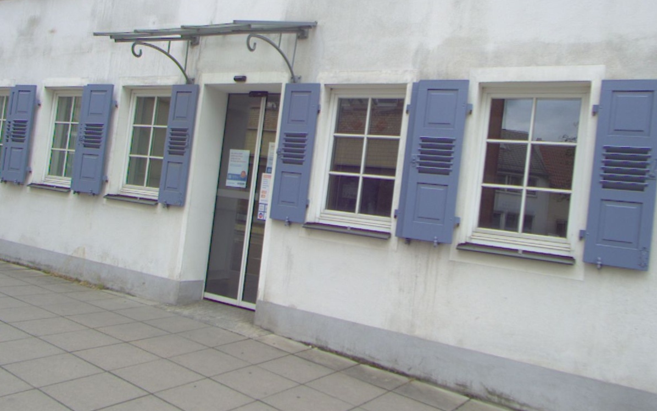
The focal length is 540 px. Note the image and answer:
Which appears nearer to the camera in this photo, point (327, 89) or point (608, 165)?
point (608, 165)

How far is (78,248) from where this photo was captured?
7013 millimetres

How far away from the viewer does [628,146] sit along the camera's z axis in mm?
3913

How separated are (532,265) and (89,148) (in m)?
5.44

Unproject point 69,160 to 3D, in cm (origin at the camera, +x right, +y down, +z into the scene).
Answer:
(-360, -60, 756)

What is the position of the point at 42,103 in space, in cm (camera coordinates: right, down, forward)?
(-403, -138, 764)

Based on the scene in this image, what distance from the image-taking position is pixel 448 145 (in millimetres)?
4525

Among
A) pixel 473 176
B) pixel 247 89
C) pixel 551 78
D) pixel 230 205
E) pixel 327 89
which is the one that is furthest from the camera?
pixel 230 205

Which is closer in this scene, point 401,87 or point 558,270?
point 558,270

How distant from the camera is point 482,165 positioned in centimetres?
469

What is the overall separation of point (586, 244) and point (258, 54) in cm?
359

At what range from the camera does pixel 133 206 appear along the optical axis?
21.5ft

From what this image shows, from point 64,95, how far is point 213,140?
2.83 m

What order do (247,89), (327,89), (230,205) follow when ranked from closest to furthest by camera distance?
(327,89) → (247,89) → (230,205)

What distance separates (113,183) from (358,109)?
128 inches

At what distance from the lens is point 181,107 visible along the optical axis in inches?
244

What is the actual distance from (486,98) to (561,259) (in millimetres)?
1452

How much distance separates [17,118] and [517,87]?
6.77 meters

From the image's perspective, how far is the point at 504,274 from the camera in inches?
172

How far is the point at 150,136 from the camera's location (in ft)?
23.8

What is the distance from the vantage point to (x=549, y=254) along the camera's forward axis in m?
4.34

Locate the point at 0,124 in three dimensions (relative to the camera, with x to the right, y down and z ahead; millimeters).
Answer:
(-5311, -1266, 8800)

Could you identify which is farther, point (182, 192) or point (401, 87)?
point (182, 192)
